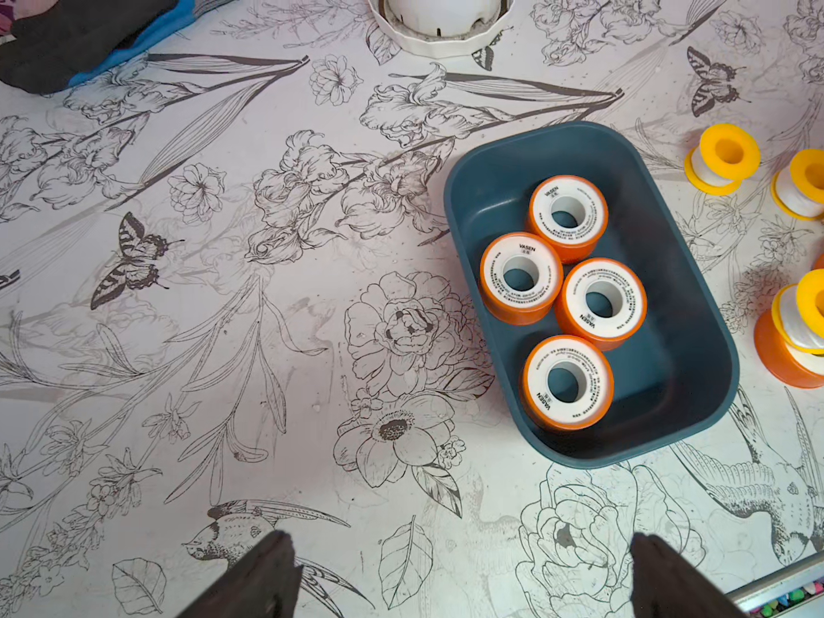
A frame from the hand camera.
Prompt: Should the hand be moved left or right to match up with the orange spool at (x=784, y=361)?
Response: I'd say right.

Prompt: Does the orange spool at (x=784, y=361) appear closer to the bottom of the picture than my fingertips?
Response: No.

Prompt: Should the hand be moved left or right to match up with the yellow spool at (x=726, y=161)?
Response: I'd say right.

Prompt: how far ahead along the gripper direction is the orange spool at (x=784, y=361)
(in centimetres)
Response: Around 20.9 cm forward.

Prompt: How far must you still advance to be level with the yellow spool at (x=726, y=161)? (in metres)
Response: 0.347 m along the approach axis.

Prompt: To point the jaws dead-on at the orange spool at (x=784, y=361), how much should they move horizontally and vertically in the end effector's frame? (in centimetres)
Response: Go 25.9 cm right and 7.1 cm down.

